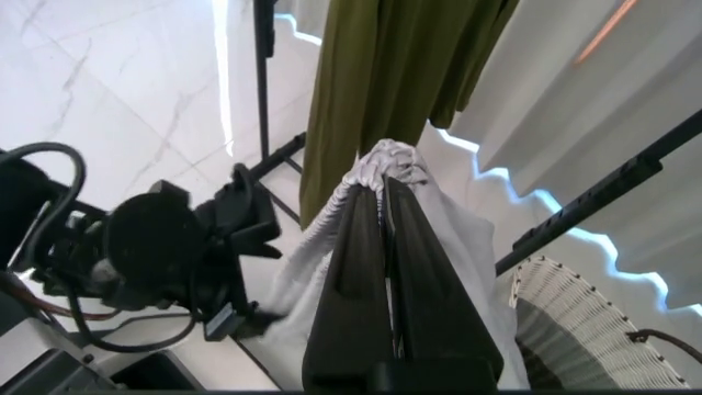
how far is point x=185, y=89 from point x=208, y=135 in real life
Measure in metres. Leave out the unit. 0.24
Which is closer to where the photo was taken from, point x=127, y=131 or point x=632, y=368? point x=632, y=368
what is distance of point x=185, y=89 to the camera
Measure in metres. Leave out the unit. 1.32
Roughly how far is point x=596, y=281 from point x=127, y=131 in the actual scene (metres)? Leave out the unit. 1.68
